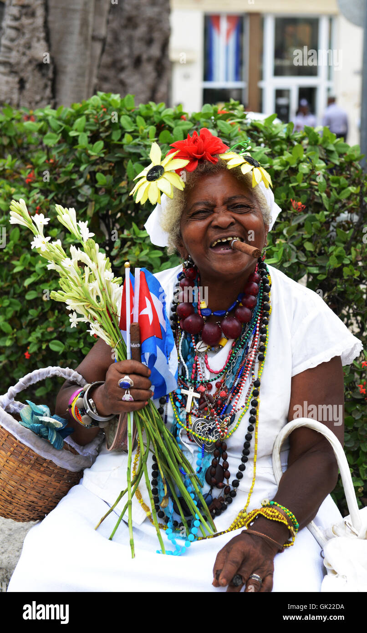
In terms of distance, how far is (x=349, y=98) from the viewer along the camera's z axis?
1977 cm

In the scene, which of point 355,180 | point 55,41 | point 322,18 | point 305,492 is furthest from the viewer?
point 322,18

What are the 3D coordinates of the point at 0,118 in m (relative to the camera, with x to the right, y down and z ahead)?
(-1.21, -1.31, 4.32)

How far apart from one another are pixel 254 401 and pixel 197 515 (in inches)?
18.6

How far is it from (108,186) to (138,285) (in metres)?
1.49

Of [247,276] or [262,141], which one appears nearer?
[247,276]

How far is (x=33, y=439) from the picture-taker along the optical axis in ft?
8.34

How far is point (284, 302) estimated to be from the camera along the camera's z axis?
2658 millimetres

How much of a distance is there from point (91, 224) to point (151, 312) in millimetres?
1595

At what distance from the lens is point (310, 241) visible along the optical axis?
3.56m

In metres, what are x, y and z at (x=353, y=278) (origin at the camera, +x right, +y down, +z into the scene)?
(0.89, -0.20, 3.43)

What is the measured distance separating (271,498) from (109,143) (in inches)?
89.1

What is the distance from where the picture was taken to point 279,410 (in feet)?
8.25

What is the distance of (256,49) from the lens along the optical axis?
19.8 m

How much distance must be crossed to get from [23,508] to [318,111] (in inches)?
799

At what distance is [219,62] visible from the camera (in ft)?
65.0

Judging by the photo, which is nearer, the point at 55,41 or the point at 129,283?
the point at 129,283

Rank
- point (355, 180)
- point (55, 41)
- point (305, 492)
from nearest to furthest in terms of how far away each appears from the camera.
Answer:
point (305, 492) < point (355, 180) < point (55, 41)

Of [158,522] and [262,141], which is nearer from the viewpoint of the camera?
[158,522]

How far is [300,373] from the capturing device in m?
2.50

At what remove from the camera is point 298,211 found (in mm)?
3484

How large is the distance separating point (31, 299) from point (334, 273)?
182 centimetres
